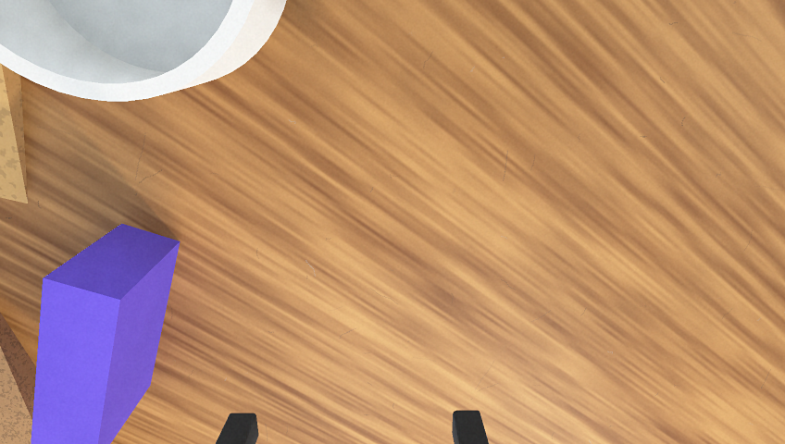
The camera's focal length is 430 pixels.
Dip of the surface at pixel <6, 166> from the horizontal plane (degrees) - 8°
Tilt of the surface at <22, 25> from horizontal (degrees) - 89°
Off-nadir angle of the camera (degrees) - 23°
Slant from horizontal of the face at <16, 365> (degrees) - 90°
